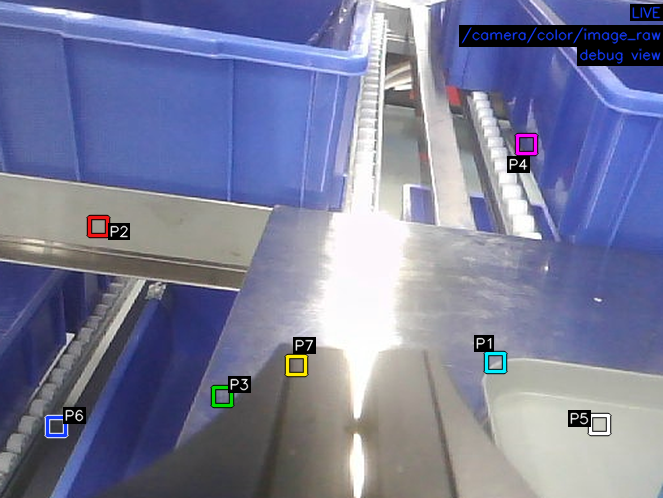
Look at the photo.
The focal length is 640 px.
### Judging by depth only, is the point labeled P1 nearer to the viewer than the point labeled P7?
no

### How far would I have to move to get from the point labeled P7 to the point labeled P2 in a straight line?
Approximately 0.543 m.

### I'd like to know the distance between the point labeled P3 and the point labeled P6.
About 0.887 m, straight-line.

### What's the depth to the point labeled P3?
Its depth is about 0.342 m.

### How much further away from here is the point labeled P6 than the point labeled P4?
Roughly 0.355 m.

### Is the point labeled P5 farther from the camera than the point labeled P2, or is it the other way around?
The farther one is the point labeled P2.

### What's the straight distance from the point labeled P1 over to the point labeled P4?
About 0.419 m.

